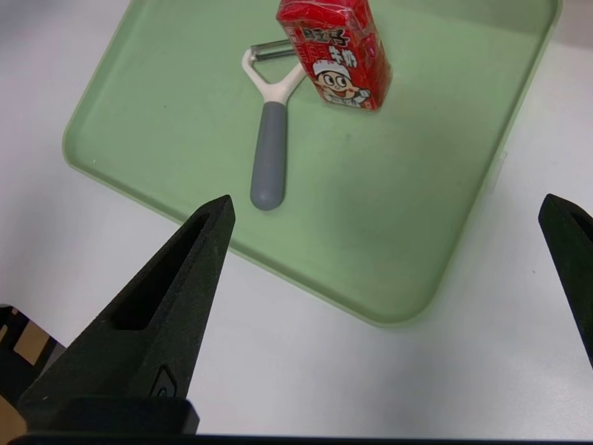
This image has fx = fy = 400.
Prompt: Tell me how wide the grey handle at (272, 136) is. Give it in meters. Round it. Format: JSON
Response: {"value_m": 0.02}

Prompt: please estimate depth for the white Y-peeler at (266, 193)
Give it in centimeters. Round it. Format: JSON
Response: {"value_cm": 29}

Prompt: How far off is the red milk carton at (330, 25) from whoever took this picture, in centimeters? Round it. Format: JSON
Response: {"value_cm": 22}

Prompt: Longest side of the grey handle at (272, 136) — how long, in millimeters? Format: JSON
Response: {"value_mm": 86}

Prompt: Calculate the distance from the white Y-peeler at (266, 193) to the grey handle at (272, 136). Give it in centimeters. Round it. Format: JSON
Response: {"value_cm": 5}

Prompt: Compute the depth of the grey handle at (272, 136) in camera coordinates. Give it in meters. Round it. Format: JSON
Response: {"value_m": 0.30}

